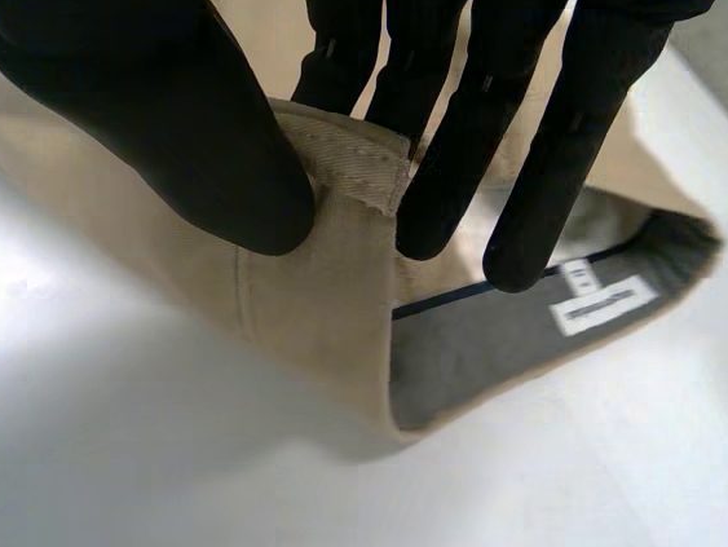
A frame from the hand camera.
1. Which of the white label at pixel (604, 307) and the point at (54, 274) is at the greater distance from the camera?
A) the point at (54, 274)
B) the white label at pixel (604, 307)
B
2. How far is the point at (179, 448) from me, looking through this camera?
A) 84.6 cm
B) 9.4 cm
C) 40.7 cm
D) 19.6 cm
D
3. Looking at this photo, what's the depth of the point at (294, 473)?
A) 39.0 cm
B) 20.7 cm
B
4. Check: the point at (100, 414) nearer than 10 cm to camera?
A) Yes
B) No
B
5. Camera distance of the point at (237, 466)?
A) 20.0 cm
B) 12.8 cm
A
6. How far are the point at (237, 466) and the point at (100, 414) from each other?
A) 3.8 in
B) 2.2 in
B
